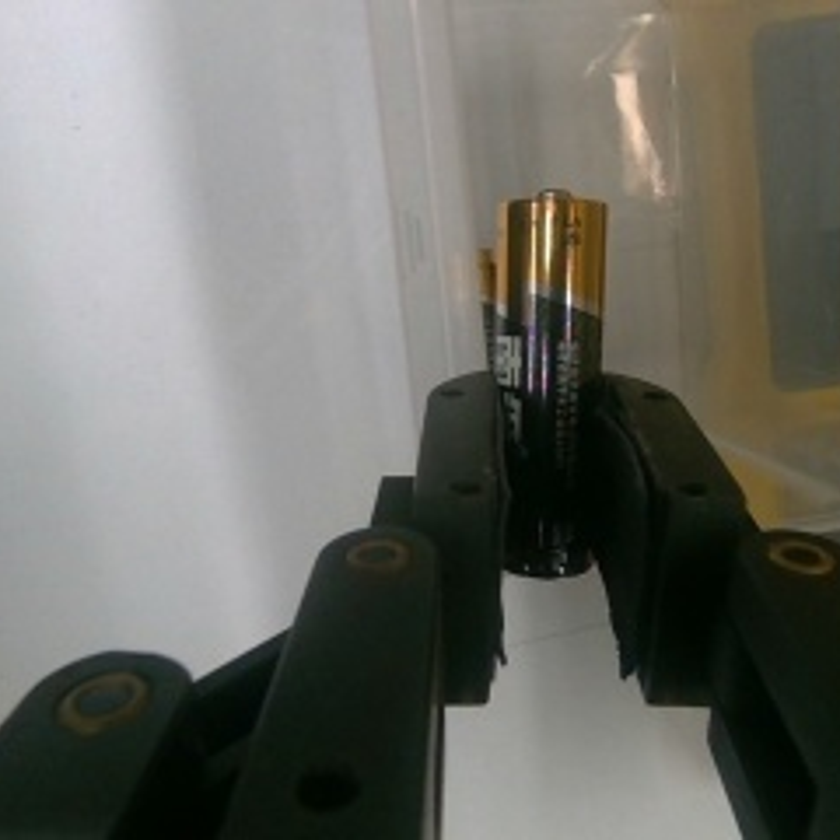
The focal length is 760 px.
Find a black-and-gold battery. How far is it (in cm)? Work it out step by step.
Location: (554, 351)
Edge pixels: (533, 576), (555, 191)
Size in the image = √((555 − 533)² + (576 − 191)²) = 386 px
Real size ≈ 4.5 cm
Depth = focal length × real size ÷ size in the image = 760 × 4.5 ÷ 386 = 8.9 cm
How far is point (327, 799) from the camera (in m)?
0.045
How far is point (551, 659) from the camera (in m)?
0.253
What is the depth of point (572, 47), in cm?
21.7
